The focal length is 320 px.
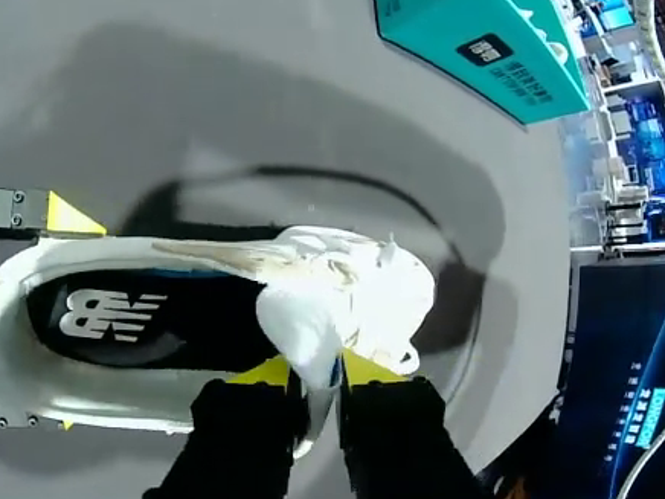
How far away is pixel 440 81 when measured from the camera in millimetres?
345

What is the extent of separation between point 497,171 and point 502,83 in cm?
12.7

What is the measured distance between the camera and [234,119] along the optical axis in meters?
0.21

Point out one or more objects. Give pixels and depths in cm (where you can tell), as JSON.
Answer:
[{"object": "dark insole", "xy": [112, 315], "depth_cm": 13.5}, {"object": "white tongue", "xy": [321, 318]}]

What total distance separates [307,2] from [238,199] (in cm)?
20.8

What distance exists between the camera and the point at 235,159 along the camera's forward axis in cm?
21.2

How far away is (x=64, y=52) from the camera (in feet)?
0.44

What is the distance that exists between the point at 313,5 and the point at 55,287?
311 millimetres

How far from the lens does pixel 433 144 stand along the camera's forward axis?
1.081 ft

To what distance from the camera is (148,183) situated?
17.9 cm

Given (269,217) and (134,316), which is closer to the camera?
(134,316)

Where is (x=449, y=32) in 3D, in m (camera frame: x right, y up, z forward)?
(0.127, 0.225, 0.270)

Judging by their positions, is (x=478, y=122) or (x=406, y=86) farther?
(x=478, y=122)

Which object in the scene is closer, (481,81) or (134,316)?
(134,316)

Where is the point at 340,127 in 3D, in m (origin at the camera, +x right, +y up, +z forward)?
(0.008, 0.103, 0.261)

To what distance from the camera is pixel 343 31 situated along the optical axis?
0.871ft

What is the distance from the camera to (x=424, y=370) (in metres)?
0.32

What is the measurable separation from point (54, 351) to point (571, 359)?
240.4 centimetres
